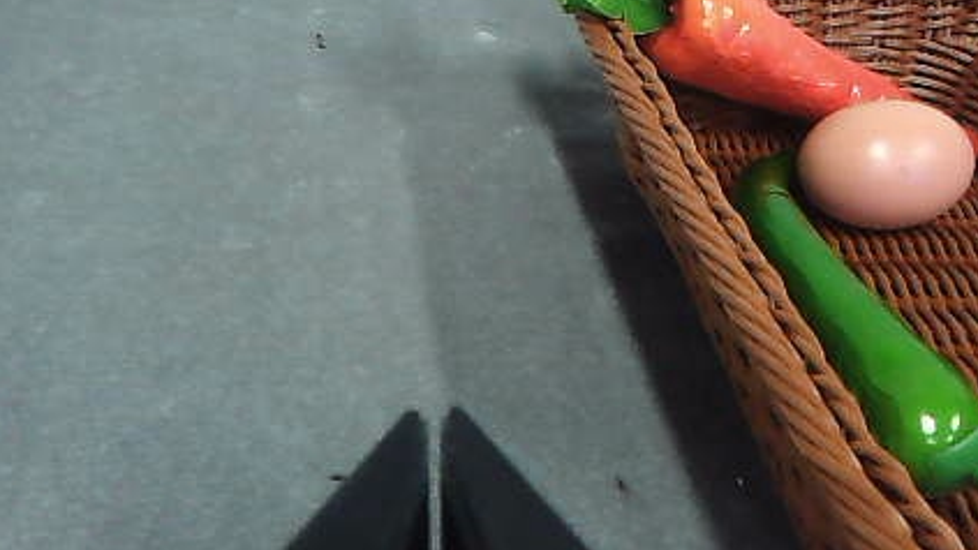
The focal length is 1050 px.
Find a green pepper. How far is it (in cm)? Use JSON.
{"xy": [923, 410], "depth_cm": 25.1}
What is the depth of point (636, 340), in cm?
32.9
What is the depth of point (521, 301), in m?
0.34
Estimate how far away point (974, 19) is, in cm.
42.7
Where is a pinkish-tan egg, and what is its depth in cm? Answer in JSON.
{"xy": [884, 162], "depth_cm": 34.6}
